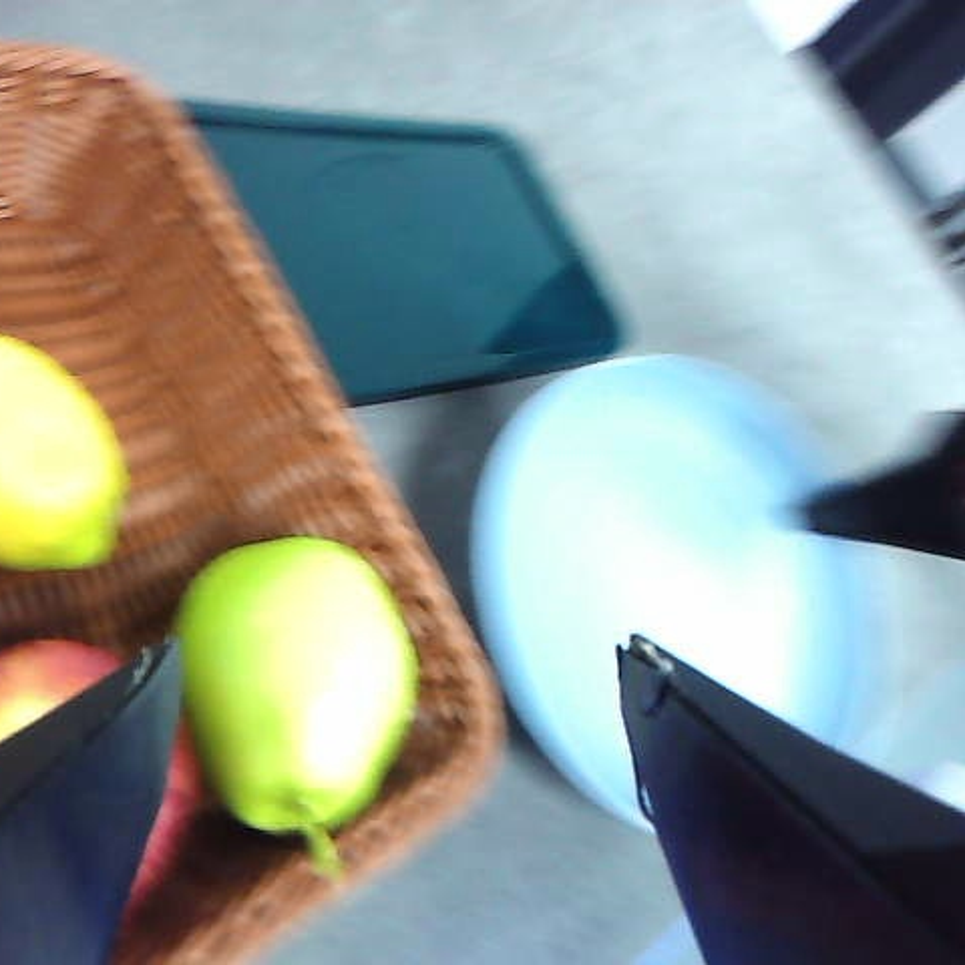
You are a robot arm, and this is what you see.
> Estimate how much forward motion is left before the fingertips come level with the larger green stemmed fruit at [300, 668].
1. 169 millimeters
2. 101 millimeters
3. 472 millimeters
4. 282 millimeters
2. 101 millimeters
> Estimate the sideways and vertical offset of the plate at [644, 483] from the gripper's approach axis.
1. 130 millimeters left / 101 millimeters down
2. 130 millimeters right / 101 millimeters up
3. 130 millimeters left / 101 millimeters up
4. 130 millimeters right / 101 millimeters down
4. 130 millimeters right / 101 millimeters down
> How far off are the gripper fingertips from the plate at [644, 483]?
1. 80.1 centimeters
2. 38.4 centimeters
2. 38.4 centimeters
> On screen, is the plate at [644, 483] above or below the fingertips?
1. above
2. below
1. above
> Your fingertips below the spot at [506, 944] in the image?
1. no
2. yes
1. no
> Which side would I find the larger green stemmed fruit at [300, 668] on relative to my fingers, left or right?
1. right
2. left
2. left
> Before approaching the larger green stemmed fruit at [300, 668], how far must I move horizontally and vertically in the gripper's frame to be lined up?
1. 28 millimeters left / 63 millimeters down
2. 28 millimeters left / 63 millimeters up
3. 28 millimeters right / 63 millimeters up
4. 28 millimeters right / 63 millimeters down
1. 28 millimeters left / 63 millimeters down
